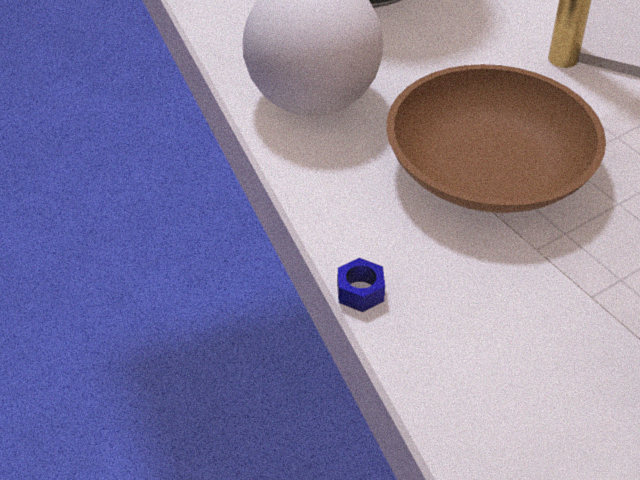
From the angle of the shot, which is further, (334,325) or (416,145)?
(416,145)

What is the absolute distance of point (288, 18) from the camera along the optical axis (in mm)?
411

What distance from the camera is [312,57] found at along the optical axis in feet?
1.346

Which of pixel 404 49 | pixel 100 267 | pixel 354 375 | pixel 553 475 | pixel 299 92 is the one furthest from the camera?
pixel 100 267

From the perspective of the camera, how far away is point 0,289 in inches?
48.85

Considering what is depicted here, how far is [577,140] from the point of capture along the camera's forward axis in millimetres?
423

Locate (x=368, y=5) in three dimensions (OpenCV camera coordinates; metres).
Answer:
(0.019, -0.092, 0.425)

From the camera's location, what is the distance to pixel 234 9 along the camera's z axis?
0.505m

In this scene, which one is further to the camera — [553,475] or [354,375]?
[354,375]

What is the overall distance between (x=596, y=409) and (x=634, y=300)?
51 mm

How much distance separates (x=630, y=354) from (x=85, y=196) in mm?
1067

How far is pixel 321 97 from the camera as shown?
42.1 centimetres

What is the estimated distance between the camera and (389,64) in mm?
476

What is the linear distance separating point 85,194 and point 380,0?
91.3 cm

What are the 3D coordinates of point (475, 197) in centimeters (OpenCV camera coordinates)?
(5.6, -1.5, 38.7)

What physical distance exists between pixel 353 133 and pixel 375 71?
0.028 metres

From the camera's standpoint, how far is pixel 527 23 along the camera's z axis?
1.635ft

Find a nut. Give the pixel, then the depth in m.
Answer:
(360, 274), 0.383 m
